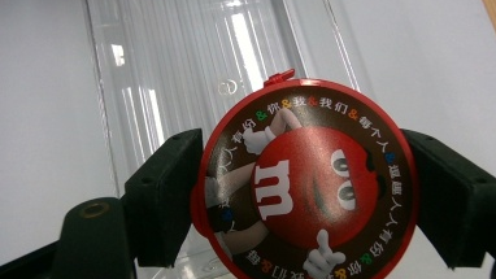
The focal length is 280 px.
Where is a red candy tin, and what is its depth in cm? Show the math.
Pixel: (305, 183)
Edges: (199, 177), (416, 183)
Span in the image = sqrt((416 - 199)**2 + (183 - 177)**2) = 217 px
Physical span ~ 6.2 cm
Depth = focal length * physical span / span in the image = 280 * 6.2 / 217 = 8.0 cm
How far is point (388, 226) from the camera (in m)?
0.08
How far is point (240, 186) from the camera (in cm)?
8.1
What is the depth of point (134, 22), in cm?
25.2
